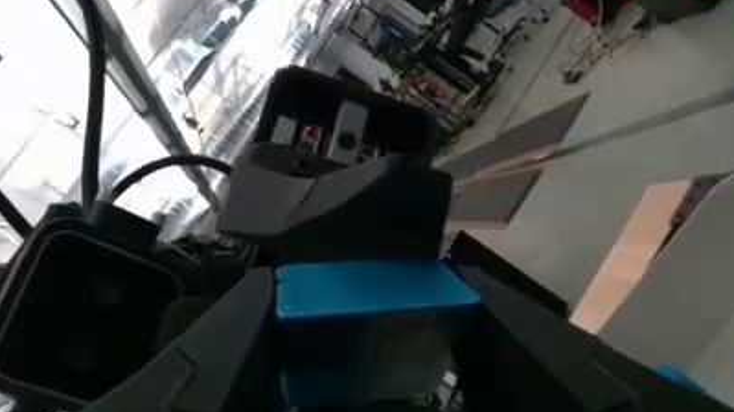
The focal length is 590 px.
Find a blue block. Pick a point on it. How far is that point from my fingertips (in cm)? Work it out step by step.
Where the fingertips would meet: pixel (372, 288), depth ~ 10.9 cm
Blue block: pixel (374, 315), depth ~ 8.5 cm
Forward = object depth - fingertip depth = 8.5 - 10.9 = -2.4 cm
Right of the fingertips ~ -0.2 cm
Down from the fingertips ~ 0.0 cm
Distance = sqrt(forward**2 + right**2 + down**2) = sqrt((-2.4)**2 + (-0.2)**2 + 0.0**2) = 2.4 cm
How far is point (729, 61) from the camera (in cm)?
244.4
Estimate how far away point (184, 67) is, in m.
4.87
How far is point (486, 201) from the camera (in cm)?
397.5
